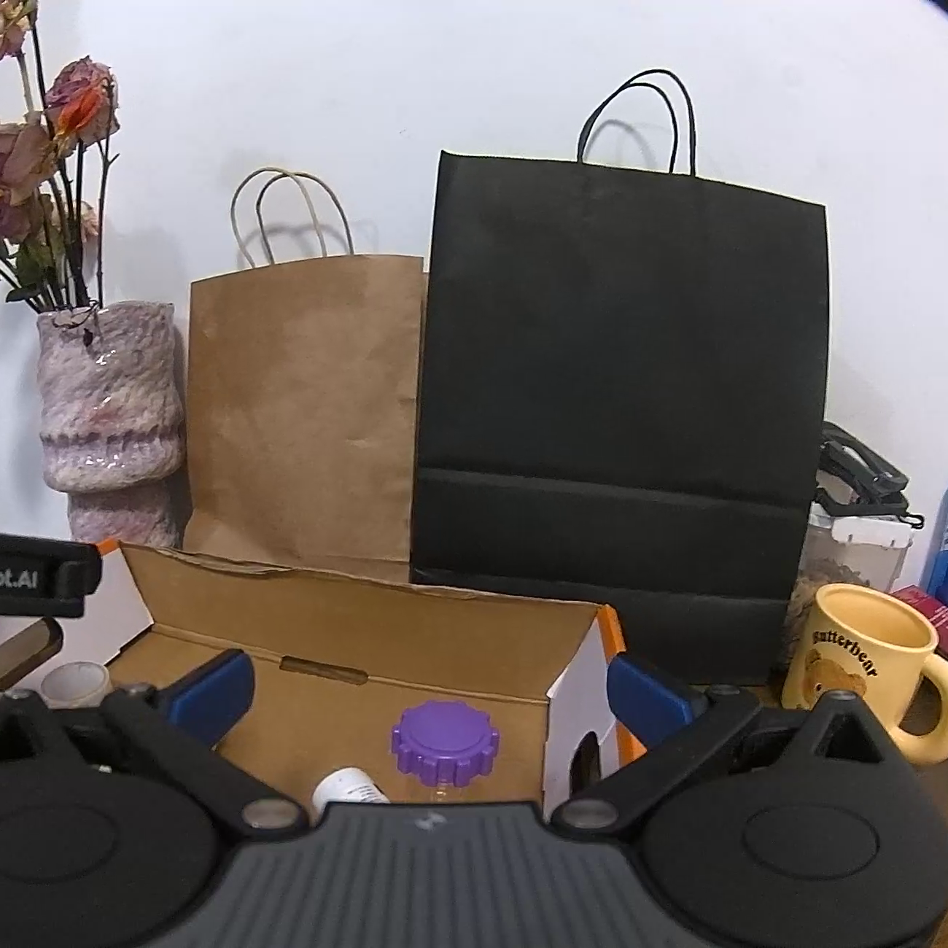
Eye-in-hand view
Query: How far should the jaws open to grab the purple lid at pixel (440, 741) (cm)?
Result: 5.3
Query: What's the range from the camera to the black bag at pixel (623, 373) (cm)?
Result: 28.8
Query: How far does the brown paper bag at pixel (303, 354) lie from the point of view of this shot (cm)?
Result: 36.6
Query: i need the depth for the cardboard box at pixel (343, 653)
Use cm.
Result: 32.5
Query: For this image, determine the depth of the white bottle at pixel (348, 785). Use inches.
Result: 8.0
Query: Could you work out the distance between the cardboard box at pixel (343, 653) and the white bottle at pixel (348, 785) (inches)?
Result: 5.0
